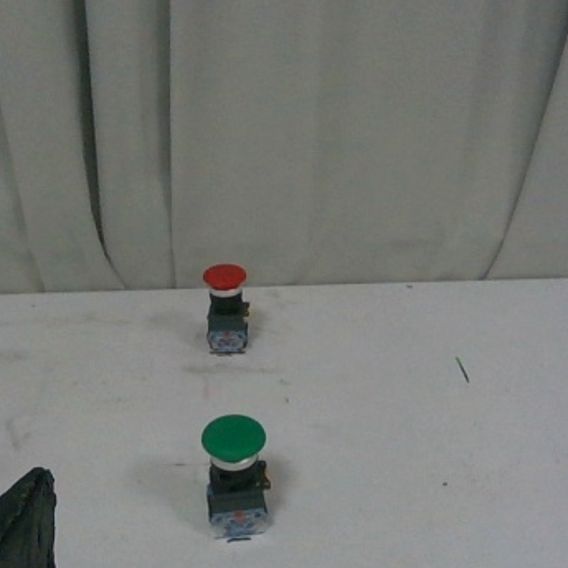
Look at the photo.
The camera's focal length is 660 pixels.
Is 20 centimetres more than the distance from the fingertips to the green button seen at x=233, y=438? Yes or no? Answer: no
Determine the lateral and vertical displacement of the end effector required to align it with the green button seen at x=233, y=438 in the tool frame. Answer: left 1.5 centimetres, then down 18.6 centimetres
